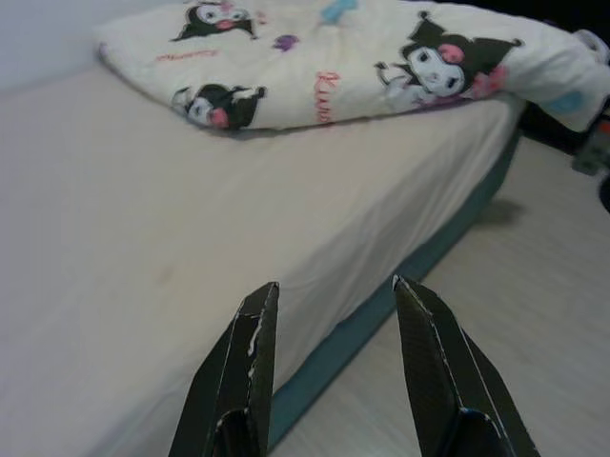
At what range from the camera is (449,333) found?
0.275ft

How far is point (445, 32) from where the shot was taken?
2.345 feet

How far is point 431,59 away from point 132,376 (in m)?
0.664

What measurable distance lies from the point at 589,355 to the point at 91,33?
140.5 cm

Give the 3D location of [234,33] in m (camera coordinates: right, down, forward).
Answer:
(-0.175, -0.469, 0.936)

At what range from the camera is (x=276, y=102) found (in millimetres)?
660

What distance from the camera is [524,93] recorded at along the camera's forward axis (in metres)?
0.763

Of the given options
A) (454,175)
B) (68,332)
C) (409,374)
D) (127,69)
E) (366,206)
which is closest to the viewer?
(409,374)

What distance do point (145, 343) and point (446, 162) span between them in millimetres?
532

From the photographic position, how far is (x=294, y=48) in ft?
2.410

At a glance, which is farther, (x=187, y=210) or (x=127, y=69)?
(x=127, y=69)

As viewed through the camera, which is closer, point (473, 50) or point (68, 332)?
point (68, 332)

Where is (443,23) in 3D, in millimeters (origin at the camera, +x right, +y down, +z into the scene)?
(259, -389, 735)

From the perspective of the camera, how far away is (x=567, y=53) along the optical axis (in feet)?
2.301

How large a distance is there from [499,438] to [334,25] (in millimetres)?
865

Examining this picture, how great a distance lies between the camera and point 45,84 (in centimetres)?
89.7

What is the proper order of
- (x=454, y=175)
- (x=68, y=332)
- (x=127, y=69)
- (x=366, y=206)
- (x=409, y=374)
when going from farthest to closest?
(x=127, y=69)
(x=454, y=175)
(x=366, y=206)
(x=68, y=332)
(x=409, y=374)

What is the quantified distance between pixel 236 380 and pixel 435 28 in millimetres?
812

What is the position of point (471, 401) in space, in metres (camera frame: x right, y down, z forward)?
(0.030, 0.031, 0.070)

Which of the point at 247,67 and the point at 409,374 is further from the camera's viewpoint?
the point at 247,67

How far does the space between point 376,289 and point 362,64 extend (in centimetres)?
40.4

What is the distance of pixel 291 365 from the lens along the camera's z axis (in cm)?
54.0

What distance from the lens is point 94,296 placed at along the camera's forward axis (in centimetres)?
48.4
